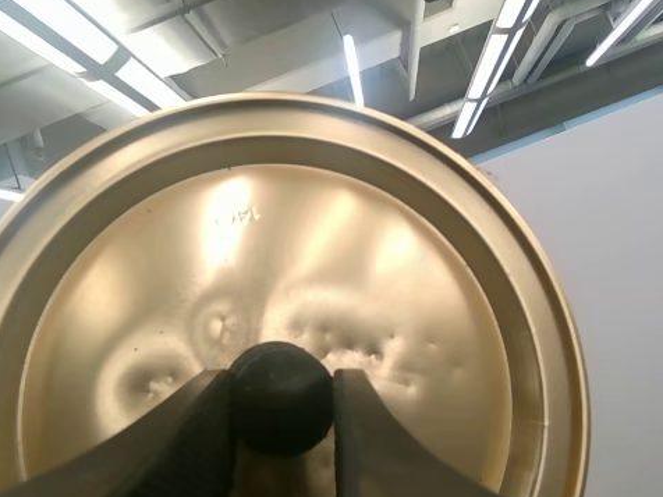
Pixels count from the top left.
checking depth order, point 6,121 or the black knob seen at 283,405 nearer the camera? the black knob seen at 283,405
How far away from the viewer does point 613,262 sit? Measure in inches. approximately 20.4 inches
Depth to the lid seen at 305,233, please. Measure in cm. approximately 15.2 centimetres
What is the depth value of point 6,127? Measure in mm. approximately 2631 millimetres
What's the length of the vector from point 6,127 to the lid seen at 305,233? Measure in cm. approximately 298.8 centimetres
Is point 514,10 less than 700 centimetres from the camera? yep
